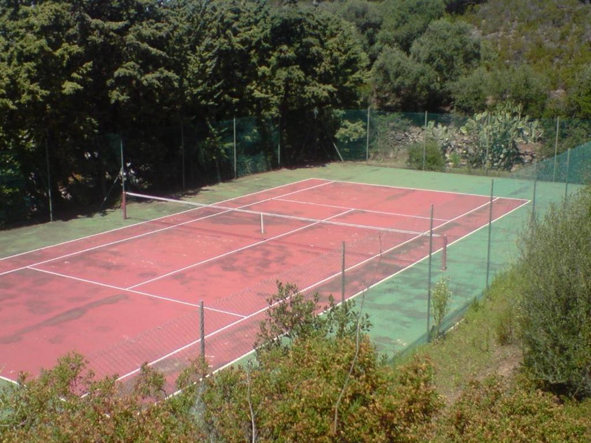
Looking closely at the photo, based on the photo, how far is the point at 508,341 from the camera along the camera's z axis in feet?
40.1

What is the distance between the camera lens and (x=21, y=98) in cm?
2086

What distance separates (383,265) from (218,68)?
50.4 ft

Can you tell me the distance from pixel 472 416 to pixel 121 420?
2.67 m

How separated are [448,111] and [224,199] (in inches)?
809

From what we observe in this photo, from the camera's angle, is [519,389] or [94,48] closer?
[519,389]

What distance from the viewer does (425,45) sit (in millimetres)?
41562

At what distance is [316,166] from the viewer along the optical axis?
109 ft

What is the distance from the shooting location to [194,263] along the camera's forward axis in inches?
696

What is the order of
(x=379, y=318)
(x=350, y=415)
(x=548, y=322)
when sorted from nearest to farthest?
1. (x=350, y=415)
2. (x=548, y=322)
3. (x=379, y=318)

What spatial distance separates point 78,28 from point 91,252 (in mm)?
7810

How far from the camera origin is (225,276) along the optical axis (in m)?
16.7

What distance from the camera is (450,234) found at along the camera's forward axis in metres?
20.3

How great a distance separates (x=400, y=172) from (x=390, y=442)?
26956 millimetres

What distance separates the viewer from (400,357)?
11.2m

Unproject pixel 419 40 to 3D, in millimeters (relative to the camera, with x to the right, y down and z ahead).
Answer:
(7307, -10680, 43500)

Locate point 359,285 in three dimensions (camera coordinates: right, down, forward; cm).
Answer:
(137, 137, 1580)

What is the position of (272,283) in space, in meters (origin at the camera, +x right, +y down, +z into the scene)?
(-0.47, 1.28, 15.25)

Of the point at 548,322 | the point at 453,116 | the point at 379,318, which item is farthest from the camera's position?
the point at 453,116

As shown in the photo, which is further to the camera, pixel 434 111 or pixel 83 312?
pixel 434 111

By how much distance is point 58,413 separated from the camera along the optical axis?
530 centimetres

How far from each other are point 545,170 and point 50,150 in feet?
48.2

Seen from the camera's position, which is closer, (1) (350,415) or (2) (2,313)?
(1) (350,415)
